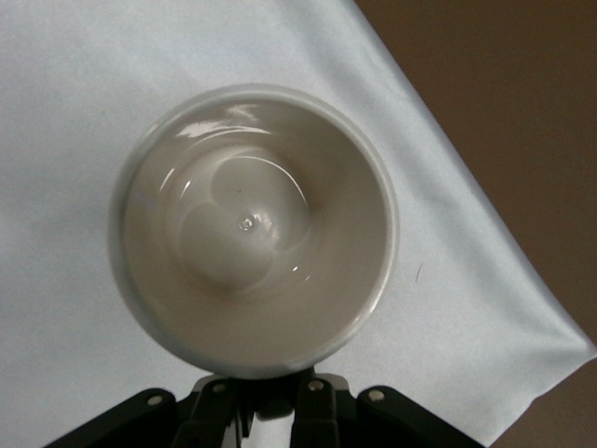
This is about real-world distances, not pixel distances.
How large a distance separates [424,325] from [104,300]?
0.180 metres

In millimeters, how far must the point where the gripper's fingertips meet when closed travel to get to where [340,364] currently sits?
59

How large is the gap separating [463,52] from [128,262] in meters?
0.222

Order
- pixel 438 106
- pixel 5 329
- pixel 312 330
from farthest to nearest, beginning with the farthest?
pixel 438 106
pixel 5 329
pixel 312 330

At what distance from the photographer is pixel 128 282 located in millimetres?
128

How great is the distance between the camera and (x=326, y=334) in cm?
14.7

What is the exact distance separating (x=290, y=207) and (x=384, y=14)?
131mm

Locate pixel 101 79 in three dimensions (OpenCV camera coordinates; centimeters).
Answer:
(-10.2, -7.4, 18.2)

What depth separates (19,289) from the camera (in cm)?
17.6

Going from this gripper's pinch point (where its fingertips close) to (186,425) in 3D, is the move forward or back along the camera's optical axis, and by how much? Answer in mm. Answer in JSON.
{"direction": "back", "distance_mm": 72}

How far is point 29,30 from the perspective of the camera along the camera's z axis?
0.577 feet

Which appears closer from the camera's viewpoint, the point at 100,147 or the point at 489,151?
the point at 100,147

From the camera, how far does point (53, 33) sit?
178 mm

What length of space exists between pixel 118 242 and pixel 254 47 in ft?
0.423

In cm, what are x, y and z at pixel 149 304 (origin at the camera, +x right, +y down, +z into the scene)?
(-5.4, 2.8, 12.8)

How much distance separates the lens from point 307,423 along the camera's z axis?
92 millimetres

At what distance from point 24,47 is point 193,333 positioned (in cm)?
16.5

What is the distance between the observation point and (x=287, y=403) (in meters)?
0.129

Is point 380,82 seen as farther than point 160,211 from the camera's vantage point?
Yes

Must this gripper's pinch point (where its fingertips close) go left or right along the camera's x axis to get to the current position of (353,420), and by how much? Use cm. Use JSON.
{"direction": "right", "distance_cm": 2.6}

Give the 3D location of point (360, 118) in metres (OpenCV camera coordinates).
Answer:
(0.034, -0.062, 0.208)

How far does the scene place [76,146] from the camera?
180mm

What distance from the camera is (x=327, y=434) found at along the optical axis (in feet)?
0.286

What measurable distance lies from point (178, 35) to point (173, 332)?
0.502 ft

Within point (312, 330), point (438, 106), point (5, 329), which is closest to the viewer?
point (312, 330)

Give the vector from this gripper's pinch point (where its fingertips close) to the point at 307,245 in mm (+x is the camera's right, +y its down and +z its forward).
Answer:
(14, -49, 31)
